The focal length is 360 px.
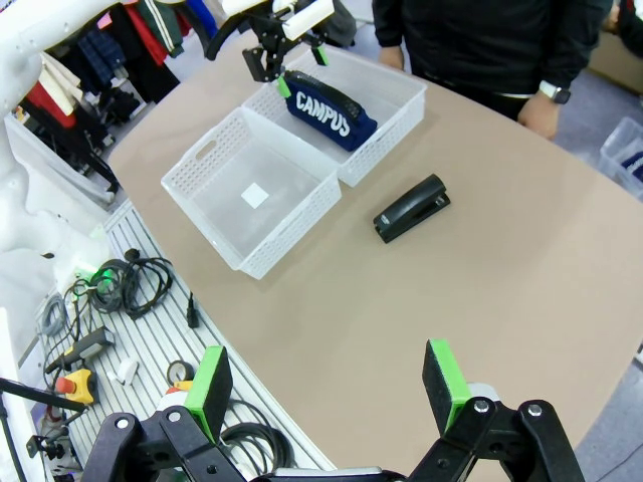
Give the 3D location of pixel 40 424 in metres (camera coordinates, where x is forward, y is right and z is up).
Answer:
(0.739, -0.818, -0.514)

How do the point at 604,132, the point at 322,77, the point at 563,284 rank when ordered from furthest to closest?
the point at 604,132, the point at 322,77, the point at 563,284

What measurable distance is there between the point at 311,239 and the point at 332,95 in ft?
0.81

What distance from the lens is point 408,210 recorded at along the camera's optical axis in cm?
49.6

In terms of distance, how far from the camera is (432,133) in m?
0.59

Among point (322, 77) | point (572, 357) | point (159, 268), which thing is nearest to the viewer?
point (572, 357)

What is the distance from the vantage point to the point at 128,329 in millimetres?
784

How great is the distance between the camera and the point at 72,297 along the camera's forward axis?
32.61 inches

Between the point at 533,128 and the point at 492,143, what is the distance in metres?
0.17

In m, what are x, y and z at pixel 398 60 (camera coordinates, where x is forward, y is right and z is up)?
(0.796, 0.185, 0.455)

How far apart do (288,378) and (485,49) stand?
66.7cm

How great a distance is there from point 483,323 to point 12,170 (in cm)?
95.7

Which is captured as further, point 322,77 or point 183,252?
point 322,77

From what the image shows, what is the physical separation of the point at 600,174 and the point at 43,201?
2.18 m

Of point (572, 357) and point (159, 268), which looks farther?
point (159, 268)

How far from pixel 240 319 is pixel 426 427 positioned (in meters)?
0.31

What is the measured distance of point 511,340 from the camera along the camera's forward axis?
416mm

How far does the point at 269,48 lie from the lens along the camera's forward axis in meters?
0.49

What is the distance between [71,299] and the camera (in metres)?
0.83

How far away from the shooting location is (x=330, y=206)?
0.58 meters

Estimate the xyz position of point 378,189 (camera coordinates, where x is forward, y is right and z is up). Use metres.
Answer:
(0.575, 0.090, 0.094)

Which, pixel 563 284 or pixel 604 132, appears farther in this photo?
pixel 604 132

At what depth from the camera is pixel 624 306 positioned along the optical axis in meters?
0.38
